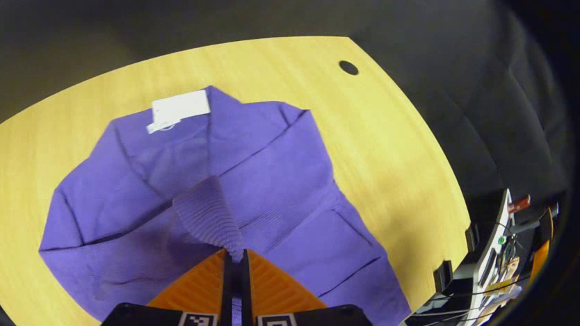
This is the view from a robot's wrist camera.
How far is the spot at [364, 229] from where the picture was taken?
33.5 cm.

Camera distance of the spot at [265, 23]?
38.7 cm.

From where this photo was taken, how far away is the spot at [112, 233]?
21.7 cm.

